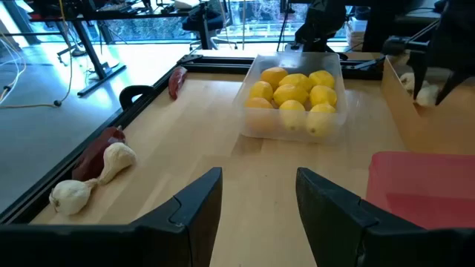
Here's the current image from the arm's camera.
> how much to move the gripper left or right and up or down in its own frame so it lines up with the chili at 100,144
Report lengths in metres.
Left: 0.248 m and down: 0.098 m
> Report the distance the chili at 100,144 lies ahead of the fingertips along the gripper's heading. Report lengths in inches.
11.0 in
